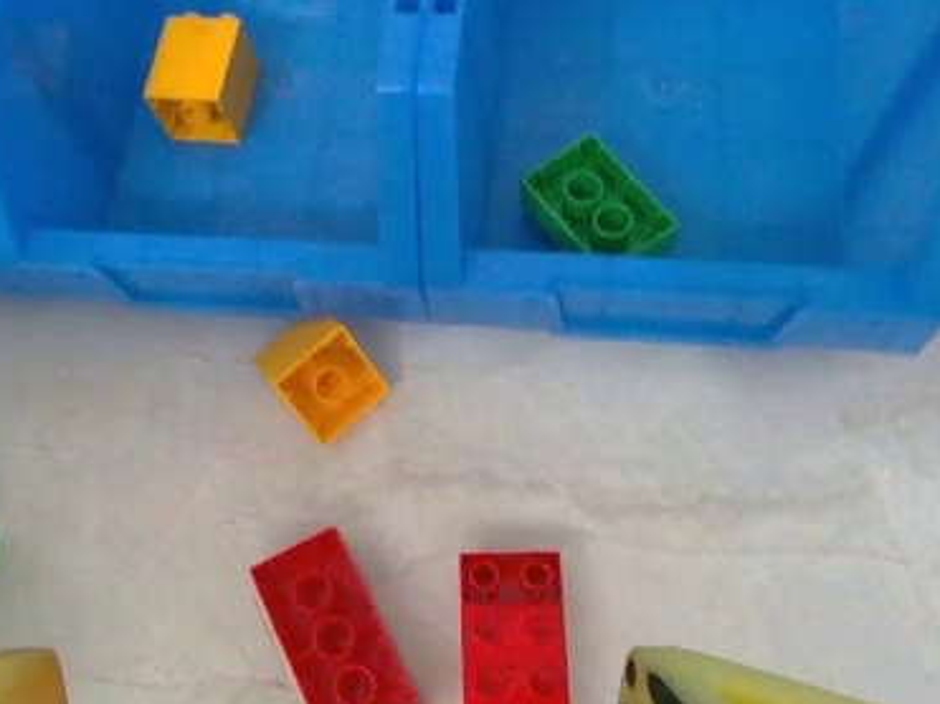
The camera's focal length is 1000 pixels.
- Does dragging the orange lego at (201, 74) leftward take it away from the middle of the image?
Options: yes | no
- yes
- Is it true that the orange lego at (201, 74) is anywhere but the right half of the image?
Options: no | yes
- yes
